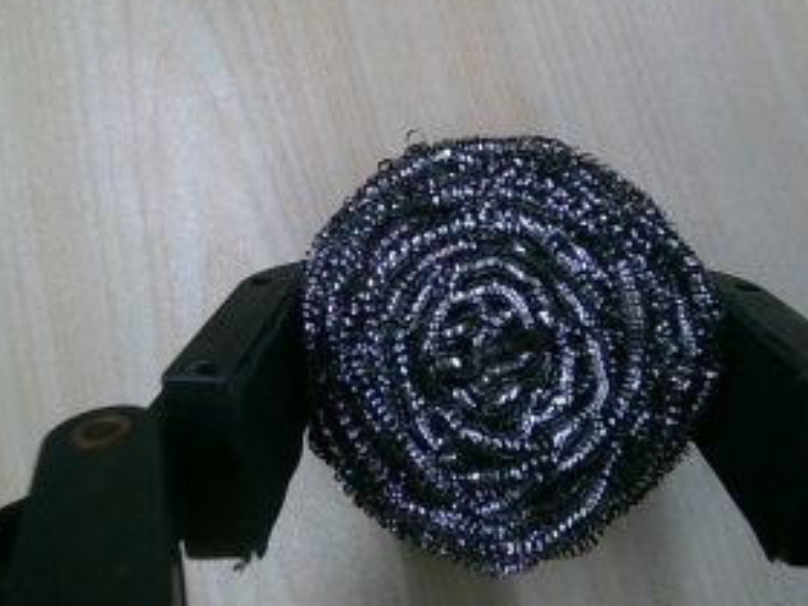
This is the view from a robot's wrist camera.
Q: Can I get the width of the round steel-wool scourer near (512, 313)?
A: around 48 millimeters
